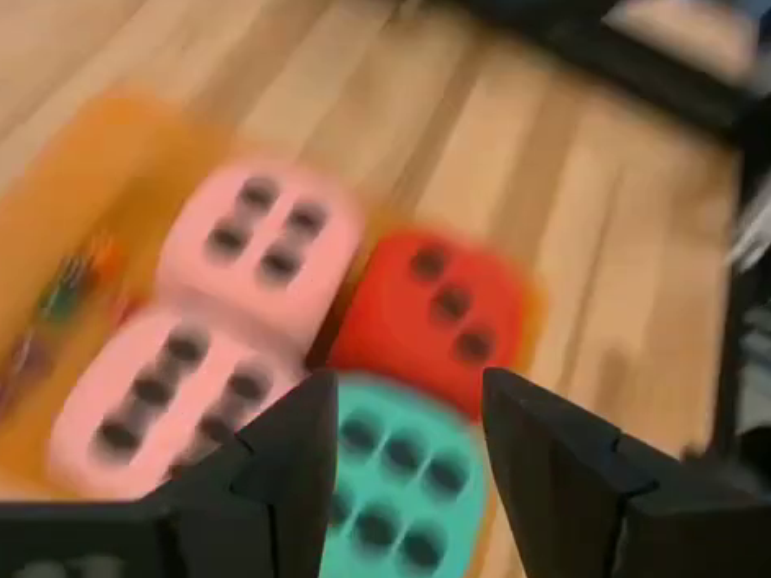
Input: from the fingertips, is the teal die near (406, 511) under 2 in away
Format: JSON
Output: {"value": false}
